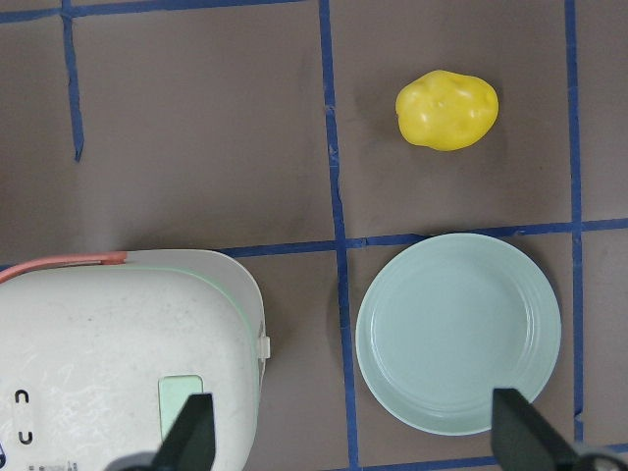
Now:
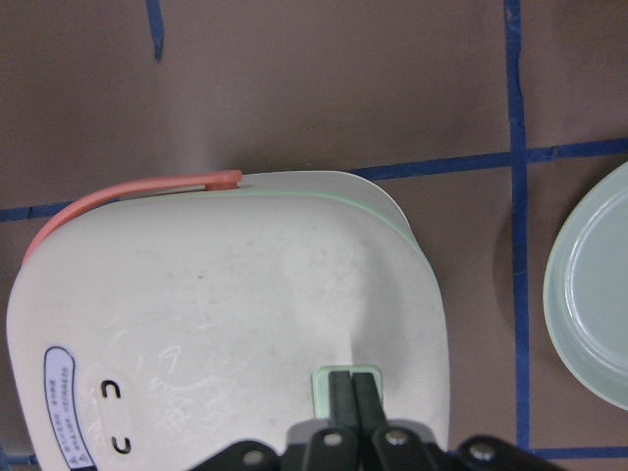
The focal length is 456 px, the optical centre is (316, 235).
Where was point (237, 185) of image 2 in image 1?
[124, 261]
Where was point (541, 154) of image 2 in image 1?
[355, 242]
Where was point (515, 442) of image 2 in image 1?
[348, 461]
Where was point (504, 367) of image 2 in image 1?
[337, 400]
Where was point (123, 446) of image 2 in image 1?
[26, 438]
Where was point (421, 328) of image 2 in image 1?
[228, 351]
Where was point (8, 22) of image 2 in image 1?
out of view
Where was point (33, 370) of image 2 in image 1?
out of view
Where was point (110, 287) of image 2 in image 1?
[28, 325]
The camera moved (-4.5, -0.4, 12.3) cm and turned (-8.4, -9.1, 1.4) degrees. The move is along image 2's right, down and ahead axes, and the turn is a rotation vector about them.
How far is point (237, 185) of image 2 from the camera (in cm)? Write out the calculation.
Same point in image 1: (124, 261)
Lens distortion: small
Corrected for the turn = (124, 261) rotated by (8.4, 9.1, -1.4) degrees = (204, 198)
Disparity in x = 204 - 237 = -33 px
Pixels from centre = 204 - 316 = -112 px
Depth = (focal length * move right - pixels from centre * move ahead) / disparity = (456 * (-4.5) - (-112) * 12.3) / (-33) = (-2052 - (-1377.6)) / (-33) = -674.4 / (-33) = 20.4 cm
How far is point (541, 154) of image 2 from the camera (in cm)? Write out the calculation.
Same point in image 1: (355, 242)
Lens distortion: small
Corrected for the turn = (355, 242) rotated by (8.4, 9.1, -1.4) degrees = (430, 172)
Disparity in x = 430 - 541 = -111 px
Pixels from centre = 430 - 316 = 114 px
Depth = (focal length * move right - pixels from centre * move ahead) / disparity = (456 * (-4.5) - 114 * 12.3) / (-111) = (-2052 - 1402.2) / (-111) = -3454.2 / (-111) = 31.1 cm
